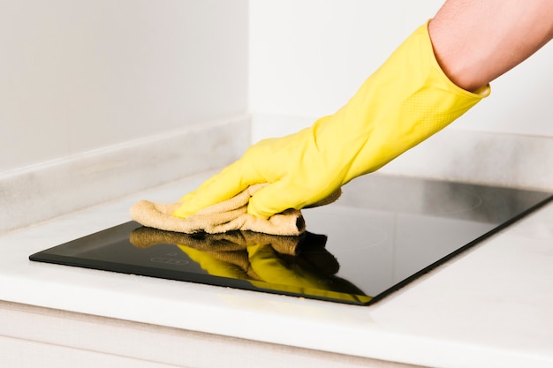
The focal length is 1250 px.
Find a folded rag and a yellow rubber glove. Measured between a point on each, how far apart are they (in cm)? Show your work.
Folded rag: pixel (222, 217), depth ≈ 112.3 cm
Yellow rubber glove: pixel (345, 137), depth ≈ 106.1 cm
Gap in the image plane ≈ 12.9 cm
Depth gap = 112.3 - 106.1 = 6.2 cm
Distance = sqrt(gap in the image plane^2 + depth gap^2) = sqrt(12.9^2 + 6.2^2) = 14.3 cm
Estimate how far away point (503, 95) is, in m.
1.406
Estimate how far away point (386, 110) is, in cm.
104.2
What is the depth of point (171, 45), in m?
1.377
